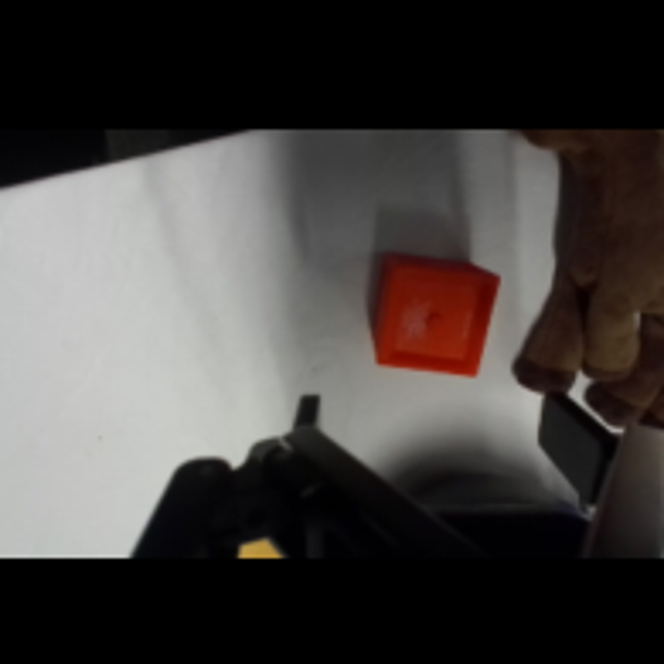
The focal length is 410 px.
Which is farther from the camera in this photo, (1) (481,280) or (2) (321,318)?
(2) (321,318)

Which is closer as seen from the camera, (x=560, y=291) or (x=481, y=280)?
(x=481, y=280)

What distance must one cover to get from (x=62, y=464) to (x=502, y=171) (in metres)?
0.356

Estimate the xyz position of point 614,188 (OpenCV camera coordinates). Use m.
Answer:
(0.141, -0.072, 0.203)

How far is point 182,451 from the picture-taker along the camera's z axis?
0.297 meters

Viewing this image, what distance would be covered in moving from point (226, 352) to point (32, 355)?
12.8 centimetres

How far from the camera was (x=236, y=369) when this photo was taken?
0.918ft

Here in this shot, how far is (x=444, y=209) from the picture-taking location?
0.821ft

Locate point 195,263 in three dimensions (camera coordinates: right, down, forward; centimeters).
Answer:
(-8.5, -4.2, 26.3)

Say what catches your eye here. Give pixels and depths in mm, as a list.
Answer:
- toy [631,270]: 204 mm
- red cube [434,314]: 216 mm

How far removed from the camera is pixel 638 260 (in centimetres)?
20.2

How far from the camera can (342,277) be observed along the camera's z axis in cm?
26.2

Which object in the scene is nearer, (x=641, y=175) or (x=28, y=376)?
(x=641, y=175)

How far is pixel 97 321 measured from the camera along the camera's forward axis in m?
0.274

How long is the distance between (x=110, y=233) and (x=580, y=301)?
28.6cm

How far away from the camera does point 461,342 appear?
21.9cm

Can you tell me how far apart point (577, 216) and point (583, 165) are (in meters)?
0.028

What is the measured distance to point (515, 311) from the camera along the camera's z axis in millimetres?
264
